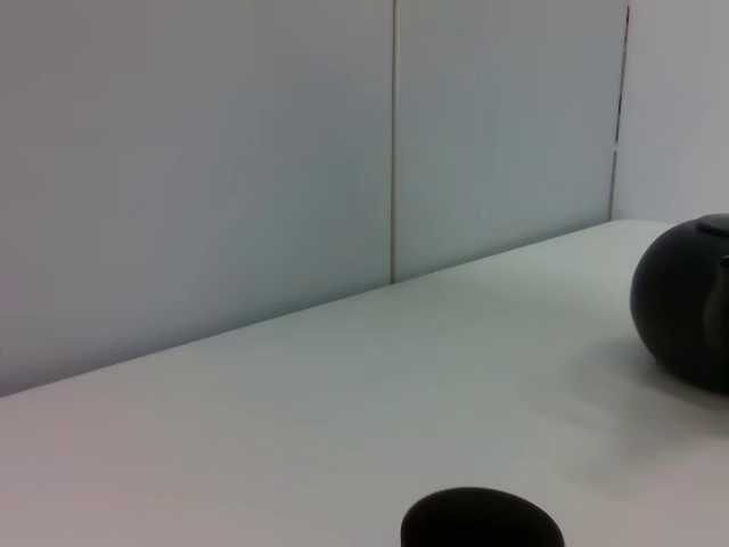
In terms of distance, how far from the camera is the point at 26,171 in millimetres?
389

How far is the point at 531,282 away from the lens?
23.85 inches

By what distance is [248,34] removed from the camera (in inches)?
18.28

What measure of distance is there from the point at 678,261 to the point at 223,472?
0.856 feet

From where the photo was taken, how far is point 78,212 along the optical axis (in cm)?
41.2

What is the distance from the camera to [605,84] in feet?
2.631

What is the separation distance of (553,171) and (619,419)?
0.452 metres

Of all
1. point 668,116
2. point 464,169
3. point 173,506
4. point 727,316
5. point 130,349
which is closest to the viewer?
point 173,506

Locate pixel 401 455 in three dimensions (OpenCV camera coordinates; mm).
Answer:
(21, 84, 325)

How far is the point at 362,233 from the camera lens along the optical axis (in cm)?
57.3

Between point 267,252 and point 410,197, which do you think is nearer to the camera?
point 267,252

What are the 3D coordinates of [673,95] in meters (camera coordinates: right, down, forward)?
(0.362, -0.207, 0.800)

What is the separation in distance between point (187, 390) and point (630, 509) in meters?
0.241

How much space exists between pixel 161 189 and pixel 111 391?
0.426ft

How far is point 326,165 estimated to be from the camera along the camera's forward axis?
1.744ft

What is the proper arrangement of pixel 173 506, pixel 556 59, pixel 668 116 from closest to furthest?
pixel 173 506, pixel 556 59, pixel 668 116

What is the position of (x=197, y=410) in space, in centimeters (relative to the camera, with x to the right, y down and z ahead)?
(-8.6, 7.2, 37.4)

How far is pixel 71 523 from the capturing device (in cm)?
28.0

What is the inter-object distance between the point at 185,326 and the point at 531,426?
0.245 meters

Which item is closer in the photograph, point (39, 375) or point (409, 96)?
point (39, 375)

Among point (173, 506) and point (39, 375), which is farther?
point (39, 375)

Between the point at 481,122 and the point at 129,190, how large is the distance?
353mm

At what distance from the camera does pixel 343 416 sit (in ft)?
1.198
